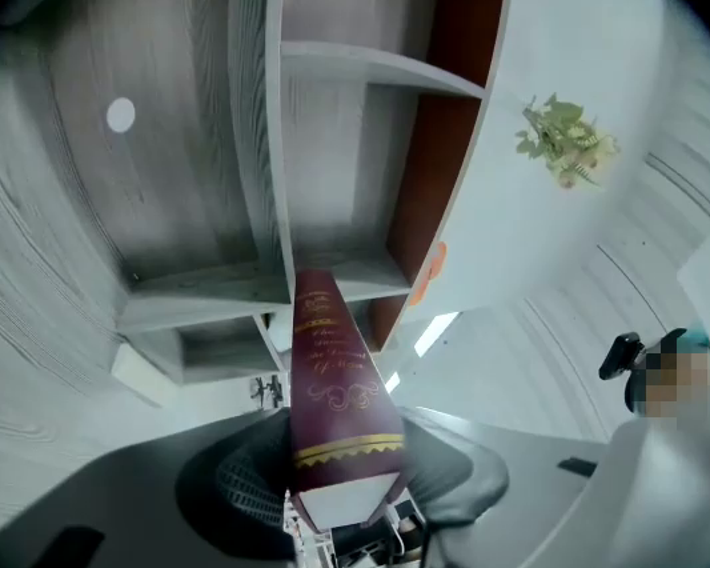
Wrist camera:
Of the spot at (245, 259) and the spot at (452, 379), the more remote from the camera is the spot at (452, 379).
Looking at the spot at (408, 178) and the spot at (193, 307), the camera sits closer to the spot at (193, 307).
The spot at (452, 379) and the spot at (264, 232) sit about 302.6 cm from each other.
